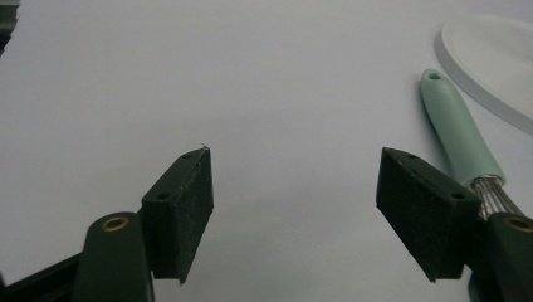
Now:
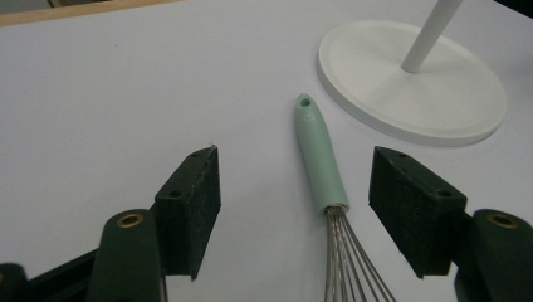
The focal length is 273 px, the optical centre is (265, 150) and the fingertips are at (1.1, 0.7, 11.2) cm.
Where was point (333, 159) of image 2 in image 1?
[477, 132]
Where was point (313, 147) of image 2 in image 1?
[452, 118]
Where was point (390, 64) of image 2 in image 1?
[521, 61]
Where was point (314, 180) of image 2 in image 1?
[456, 149]
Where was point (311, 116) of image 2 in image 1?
[447, 88]
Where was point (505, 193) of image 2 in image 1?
out of view
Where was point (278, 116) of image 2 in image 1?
[399, 87]
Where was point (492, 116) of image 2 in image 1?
out of view
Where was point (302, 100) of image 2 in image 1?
[429, 74]
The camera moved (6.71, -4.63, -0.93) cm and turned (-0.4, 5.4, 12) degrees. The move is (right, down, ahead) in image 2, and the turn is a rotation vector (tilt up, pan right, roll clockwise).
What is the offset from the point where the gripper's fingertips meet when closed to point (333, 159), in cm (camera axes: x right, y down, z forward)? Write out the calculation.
Same point in image 1: (477, 132)
Lens distortion: small
Corrected for the turn = (477, 132) rotated by (0.4, -5.4, -12) degrees = (431, 93)
Shift in x = 431 - 333 = 98 px
Pixels from centre = 431 - 265 = 166 px
Depth = (focal length × move right - pixels from centre × move ahead) / shift = (273 × 6.71 - 166 × (-0.93)) / 98 = (1831.83 - (-154.38)) / 98 = 1986.21 / 98 = 20.3 cm
Right of the camera = (x - centre x) × depth / focal length = (333 - 265) × 20.3 / 273 = 5.1 cm
Down from the camera = (y - centre y) × depth / focal length = (159 - 150) × 20.3 / 273 = 0.7 cm
From the fingertips = (right, down, depth) - fingertips = (5.1, 0.7, 20.3) - (1.1, 0.7, 11.2) = (4.0, 0.0, 9.1) cm
Is that point where the fingertips would close? no
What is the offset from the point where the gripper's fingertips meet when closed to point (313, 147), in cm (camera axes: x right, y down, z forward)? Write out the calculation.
Same point in image 1: (452, 118)
Lens distortion: small
Corrected for the turn = (452, 118) rotated by (0.4, -5.4, -12) degrees = (407, 84)
Shift in x = 407 - 313 = 94 px
Pixels from centre = 407 - 265 = 142 px
Depth = (focal length × move right - pixels from centre × move ahead) / shift = (273 × 6.71 - 142 × (-0.93)) / 94 = (1831.83 - (-132.06)) / 94 = 1963.89 / 94 = 20.9 cm
Right of the camera = (x - centre x) × depth / focal length = (313 - 265) × 20.9 / 273 = 3.7 cm
Down from the camera = (y - centre y) × depth / focal length = (147 - 150) × 20.9 / 273 = -0.2 cm
From the fingertips = (right, down, depth) - fingertips = (3.7, -0.2, 20.9) - (1.1, 0.7, 11.2) = (2.6, -0.9, 9.7) cm
Is that point where the fingertips would close? no
